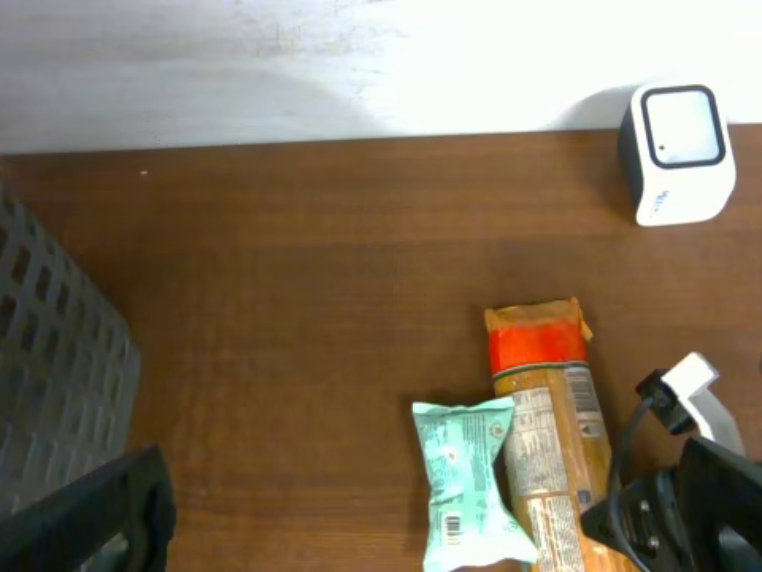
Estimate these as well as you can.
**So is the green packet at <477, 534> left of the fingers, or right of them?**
right

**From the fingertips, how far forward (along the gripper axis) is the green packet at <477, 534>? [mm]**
192 mm

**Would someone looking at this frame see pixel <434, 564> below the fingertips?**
yes

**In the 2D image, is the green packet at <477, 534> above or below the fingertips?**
below

